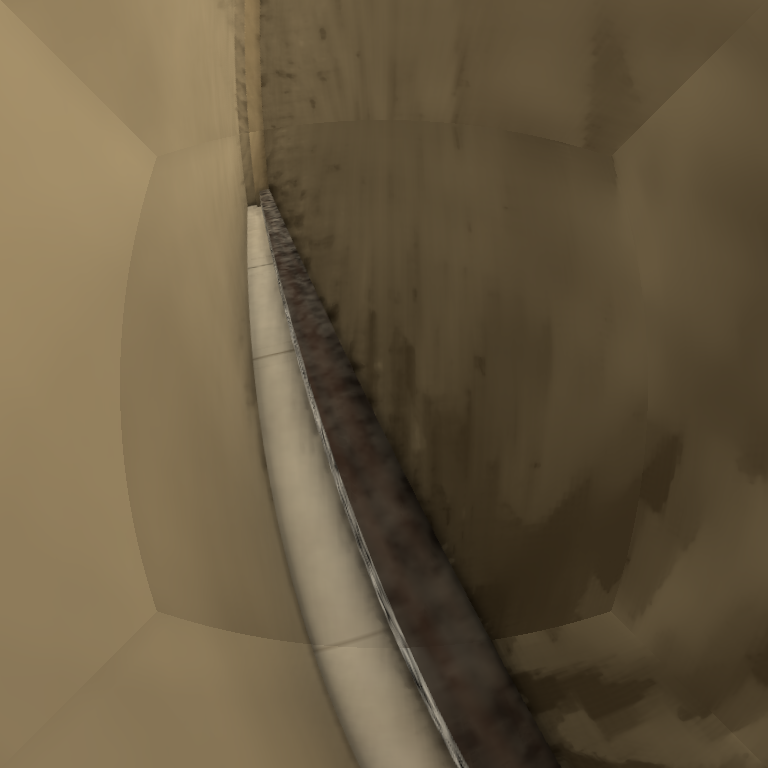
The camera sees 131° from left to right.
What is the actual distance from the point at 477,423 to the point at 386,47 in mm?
273

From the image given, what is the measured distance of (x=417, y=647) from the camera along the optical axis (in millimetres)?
232

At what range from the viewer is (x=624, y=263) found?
0.08 metres

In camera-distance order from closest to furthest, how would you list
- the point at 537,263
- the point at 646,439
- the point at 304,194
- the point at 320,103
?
the point at 646,439 < the point at 537,263 < the point at 320,103 < the point at 304,194

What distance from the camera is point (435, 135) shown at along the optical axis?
0.492ft

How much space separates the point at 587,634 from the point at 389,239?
298mm

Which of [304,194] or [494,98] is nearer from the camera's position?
[494,98]

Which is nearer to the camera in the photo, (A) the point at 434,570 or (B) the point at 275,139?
(A) the point at 434,570

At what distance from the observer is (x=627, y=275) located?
80 mm

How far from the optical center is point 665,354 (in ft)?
0.24

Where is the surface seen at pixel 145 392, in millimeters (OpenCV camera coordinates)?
(-113, 4, 131)

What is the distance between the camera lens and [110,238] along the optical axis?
105 mm

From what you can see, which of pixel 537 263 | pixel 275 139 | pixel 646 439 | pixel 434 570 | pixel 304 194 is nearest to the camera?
pixel 646 439

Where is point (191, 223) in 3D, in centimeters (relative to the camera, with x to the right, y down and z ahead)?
(-19.6, -16.3, 27.6)

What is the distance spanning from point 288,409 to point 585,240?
584 mm

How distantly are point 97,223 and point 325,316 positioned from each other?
0.54m

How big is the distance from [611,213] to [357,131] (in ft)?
0.88

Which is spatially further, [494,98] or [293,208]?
[293,208]

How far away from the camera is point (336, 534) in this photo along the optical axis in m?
0.43

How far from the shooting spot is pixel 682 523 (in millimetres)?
72

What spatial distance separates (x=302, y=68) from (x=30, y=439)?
0.66 meters

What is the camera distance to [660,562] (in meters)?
0.08

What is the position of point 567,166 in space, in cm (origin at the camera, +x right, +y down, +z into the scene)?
(6.3, -7.4, 8.6)
